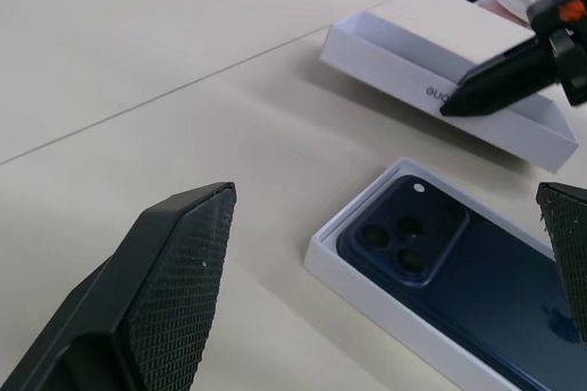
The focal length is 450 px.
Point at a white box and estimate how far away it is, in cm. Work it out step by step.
Pixel: (374, 50)
Edge pixels: (330, 30), (576, 148)
Size in the image = sqrt((576 - 330)**2 + (148 - 30)**2) = 273 px
True size ~ 17.1 cm
Distance from the camera = focal length * true size / size in the image = 450 * 17.1 / 273 = 28.2 cm
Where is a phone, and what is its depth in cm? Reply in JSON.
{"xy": [477, 283], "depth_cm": 19.7}
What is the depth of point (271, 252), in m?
0.201
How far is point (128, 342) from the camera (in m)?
0.057
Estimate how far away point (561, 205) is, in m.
0.093
